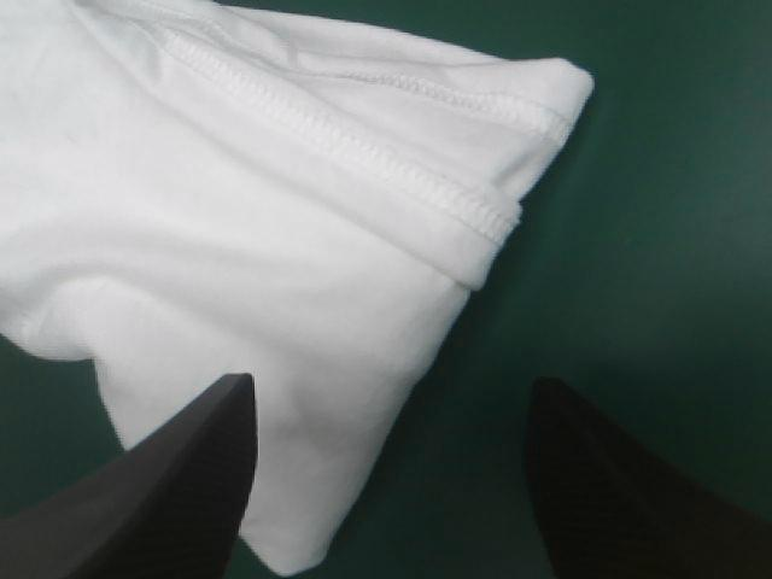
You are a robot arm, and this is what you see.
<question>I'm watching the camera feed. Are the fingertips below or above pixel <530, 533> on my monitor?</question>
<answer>above</answer>
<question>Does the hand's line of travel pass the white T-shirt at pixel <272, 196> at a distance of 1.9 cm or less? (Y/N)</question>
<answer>N</answer>
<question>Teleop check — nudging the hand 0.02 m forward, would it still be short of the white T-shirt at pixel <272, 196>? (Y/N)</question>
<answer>Y</answer>
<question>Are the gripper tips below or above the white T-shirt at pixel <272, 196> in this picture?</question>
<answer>below</answer>
